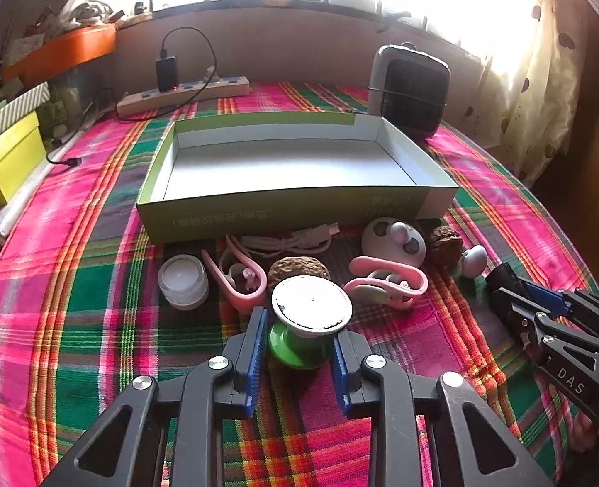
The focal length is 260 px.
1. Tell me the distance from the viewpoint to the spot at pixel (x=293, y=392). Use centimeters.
About 10.6 cm
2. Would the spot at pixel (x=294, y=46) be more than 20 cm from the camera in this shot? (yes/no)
Yes
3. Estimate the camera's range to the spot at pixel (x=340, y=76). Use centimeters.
About 53.2 cm
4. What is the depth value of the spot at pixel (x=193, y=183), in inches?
About 7.9 in
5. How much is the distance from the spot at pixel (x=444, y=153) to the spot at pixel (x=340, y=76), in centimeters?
About 37.3 cm
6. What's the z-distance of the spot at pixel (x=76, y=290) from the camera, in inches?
About 4.8 in
